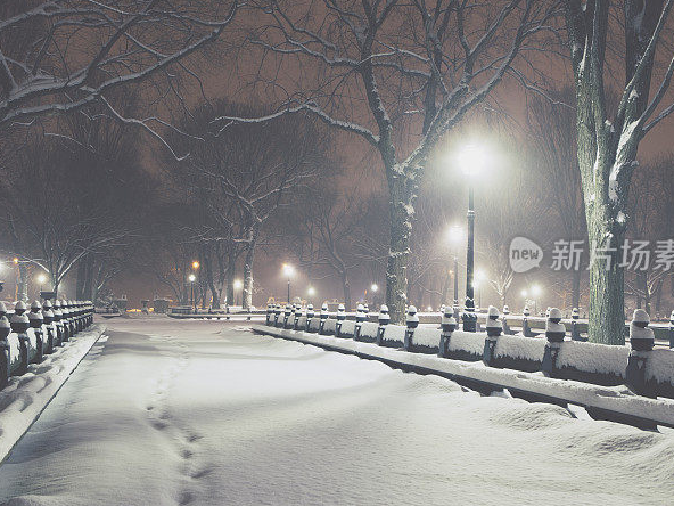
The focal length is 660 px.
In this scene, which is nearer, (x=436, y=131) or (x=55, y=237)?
(x=436, y=131)

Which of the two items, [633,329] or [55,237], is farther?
[55,237]

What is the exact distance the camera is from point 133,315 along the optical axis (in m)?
58.4

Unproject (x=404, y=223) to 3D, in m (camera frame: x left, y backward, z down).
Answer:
(-1.95, -19.18, -0.84)

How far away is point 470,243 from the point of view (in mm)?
16929

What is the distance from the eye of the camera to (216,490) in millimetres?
3827

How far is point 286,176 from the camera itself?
43.9 m

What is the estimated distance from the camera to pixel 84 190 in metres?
39.6

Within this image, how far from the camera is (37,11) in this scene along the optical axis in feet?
52.1

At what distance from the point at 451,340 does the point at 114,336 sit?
498 inches

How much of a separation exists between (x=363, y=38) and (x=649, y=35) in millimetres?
9642

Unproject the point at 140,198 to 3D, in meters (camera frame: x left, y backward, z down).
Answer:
(14.20, -46.93, -3.91)

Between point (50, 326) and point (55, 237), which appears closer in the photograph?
point (50, 326)

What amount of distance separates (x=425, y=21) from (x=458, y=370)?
12.9 meters

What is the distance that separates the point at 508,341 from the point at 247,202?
1422 inches

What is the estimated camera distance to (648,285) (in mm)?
54584

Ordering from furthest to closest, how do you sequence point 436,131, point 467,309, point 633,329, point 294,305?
point 294,305
point 436,131
point 467,309
point 633,329

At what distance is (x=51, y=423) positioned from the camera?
5.93 m

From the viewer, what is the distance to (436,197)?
57.4 meters

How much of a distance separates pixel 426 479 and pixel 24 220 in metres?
41.8

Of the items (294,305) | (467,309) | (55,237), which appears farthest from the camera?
(55,237)

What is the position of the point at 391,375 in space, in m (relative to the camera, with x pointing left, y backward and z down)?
(-0.81, -10.00, 1.85)

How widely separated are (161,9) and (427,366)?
1062 cm
